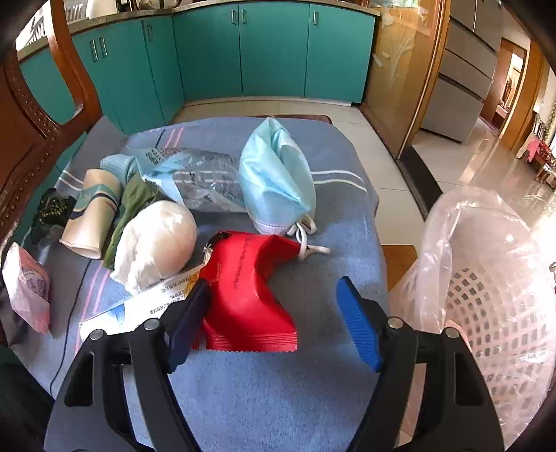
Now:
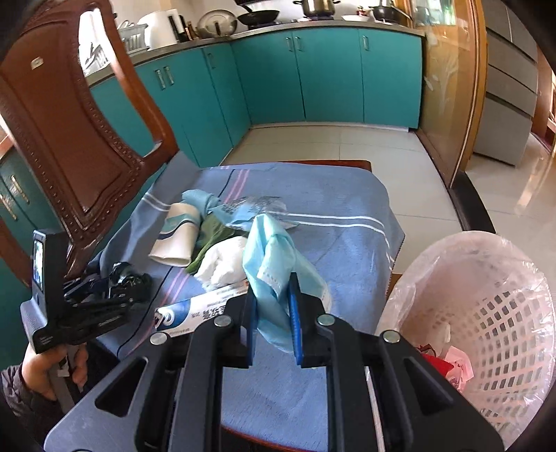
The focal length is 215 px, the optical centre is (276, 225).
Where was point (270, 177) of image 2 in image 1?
[210, 132]
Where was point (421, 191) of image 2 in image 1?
[367, 162]
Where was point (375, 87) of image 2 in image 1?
[319, 61]
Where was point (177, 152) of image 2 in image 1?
[100, 118]
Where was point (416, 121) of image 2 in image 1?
[360, 96]
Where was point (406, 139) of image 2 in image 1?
[348, 113]
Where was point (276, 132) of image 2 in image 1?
[210, 109]
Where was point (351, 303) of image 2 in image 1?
hidden
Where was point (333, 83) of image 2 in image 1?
[274, 57]
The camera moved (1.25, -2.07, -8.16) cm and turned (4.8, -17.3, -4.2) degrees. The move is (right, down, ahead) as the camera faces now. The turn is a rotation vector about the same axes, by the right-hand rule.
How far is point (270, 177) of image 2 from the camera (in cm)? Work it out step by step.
Match in image 1: (210, 132)
Lens distortion: too large to triangulate
Estimated depth ≈ 35.5 cm
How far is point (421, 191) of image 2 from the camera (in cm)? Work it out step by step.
Match in image 1: (367, 162)
Lens distortion: too large to triangulate
Estimated depth ≈ 87.3 cm
